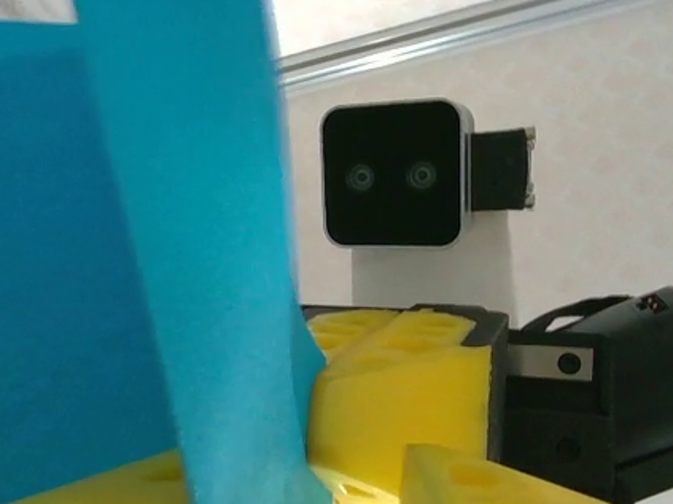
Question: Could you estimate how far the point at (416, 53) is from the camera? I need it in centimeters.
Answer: 81

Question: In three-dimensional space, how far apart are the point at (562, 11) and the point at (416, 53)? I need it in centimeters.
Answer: 18

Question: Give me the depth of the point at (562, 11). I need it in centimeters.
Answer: 77

